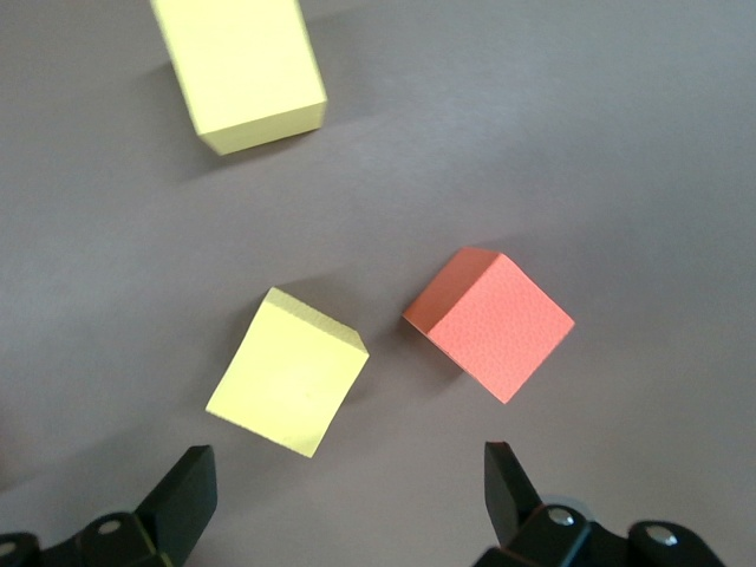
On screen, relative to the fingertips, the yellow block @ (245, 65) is higher.
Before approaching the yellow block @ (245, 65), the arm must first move 5.0 cm to the left and 15.3 cm up.
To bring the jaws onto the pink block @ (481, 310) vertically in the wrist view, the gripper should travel 3.8 cm up.
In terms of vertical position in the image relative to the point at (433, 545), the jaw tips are further up.
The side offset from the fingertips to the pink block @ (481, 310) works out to 6.4 cm to the right.
